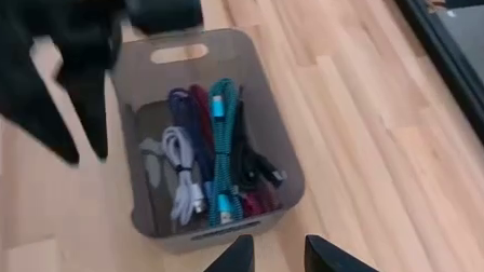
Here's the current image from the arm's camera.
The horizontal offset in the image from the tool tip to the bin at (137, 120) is 13.4 centimetres left.
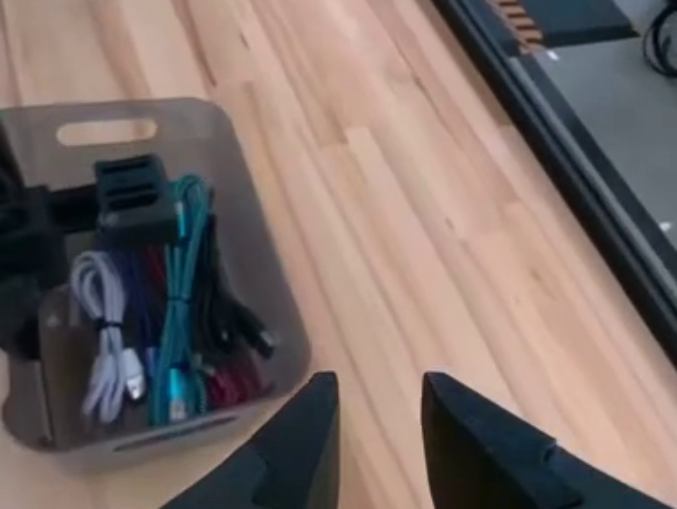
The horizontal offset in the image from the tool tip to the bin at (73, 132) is 20.2 centimetres left.
